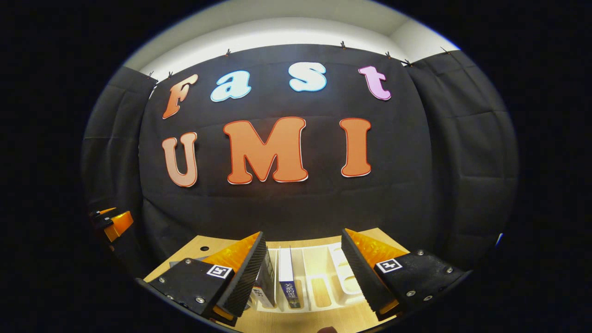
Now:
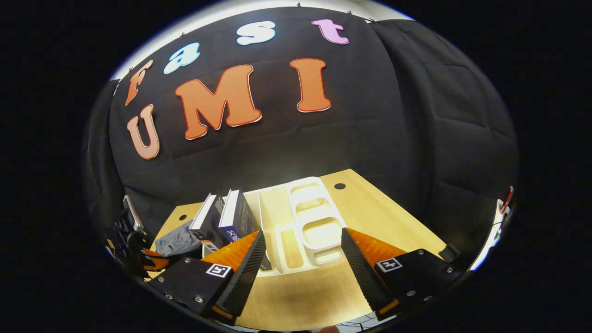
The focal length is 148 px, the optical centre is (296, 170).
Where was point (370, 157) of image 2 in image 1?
[397, 217]
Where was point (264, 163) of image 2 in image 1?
[301, 218]
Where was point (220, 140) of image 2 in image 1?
[263, 191]
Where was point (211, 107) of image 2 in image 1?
[260, 157]
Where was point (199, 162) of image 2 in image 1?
[235, 206]
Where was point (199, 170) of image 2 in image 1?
[233, 213]
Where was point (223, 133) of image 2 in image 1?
[267, 186]
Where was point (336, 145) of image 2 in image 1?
[369, 207]
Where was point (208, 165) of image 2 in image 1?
[244, 211]
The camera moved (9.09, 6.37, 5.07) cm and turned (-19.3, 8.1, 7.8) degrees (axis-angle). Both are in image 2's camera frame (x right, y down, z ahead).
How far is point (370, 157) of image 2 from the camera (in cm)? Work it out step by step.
Match in image 1: (397, 217)
Lens distortion: too large to triangulate
Depth ≈ 74.5 cm
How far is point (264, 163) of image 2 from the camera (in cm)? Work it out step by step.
Match in image 1: (301, 218)
Lens distortion: too large to triangulate
Depth ≈ 64.9 cm
